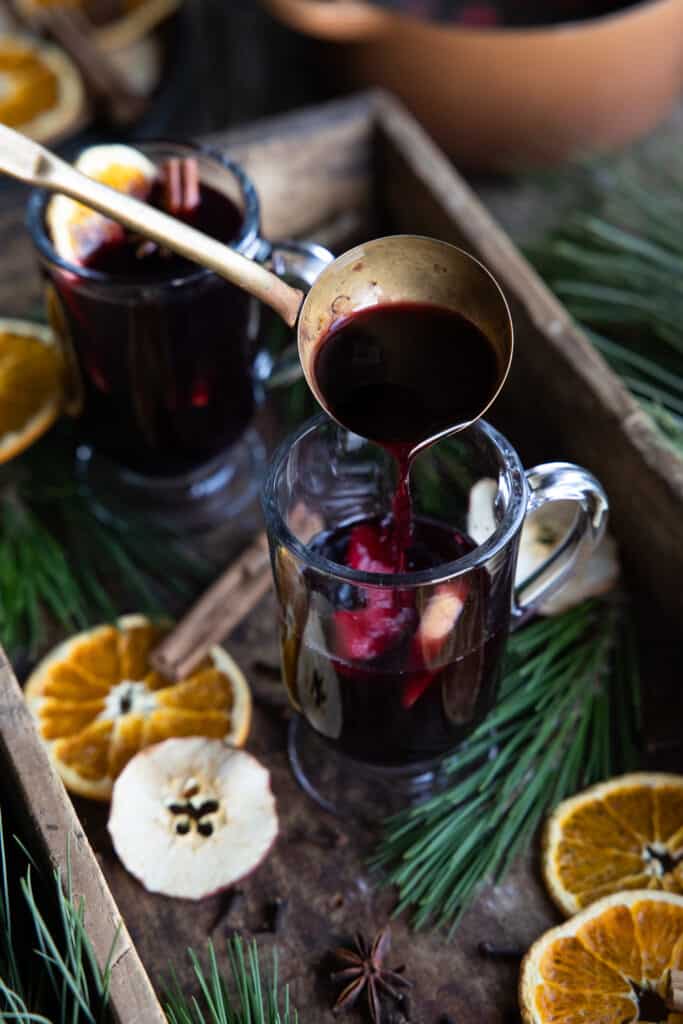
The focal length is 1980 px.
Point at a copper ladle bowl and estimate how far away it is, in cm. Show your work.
Location: (407, 284)
Edges: (306, 296), (507, 304)
Span in the image = √((507 − 306)² + (304 − 296)²) = 201 px
Real span ≈ 5.8 cm
Depth = focal length × real span ÷ span in the image = 1980 × 5.8 ÷ 201 = 57.1 cm
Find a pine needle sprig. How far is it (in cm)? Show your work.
Location: (518, 762)
Edges: (398, 912), (626, 624)
Span in the image = √((626 − 398)² + (912 − 624)²) = 367 px
Real span ≈ 11.4 cm
Depth = focal length × real span ÷ span in the image = 1980 × 11.4 ÷ 367 = 61.5 cm
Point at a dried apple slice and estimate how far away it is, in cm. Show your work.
Location: (193, 817)
Edges: (113, 838), (272, 797)
Span in the image = √((272 − 113)² + (838 − 797)²) = 164 px
Real span ≈ 5.0 cm
Depth = focal length × real span ÷ span in the image = 1980 × 5.0 ÷ 164 = 60.4 cm
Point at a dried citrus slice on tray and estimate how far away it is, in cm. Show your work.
Location: (128, 701)
Edges: (32, 712), (249, 689)
Span in the image = √((249 − 32)² + (712 − 689)²) = 218 px
Real span ≈ 6.9 cm
Depth = focal length × real span ÷ span in the image = 1980 × 6.9 ÷ 218 = 62.7 cm
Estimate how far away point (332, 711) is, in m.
0.582
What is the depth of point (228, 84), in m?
0.907
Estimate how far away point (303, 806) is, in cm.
61.0
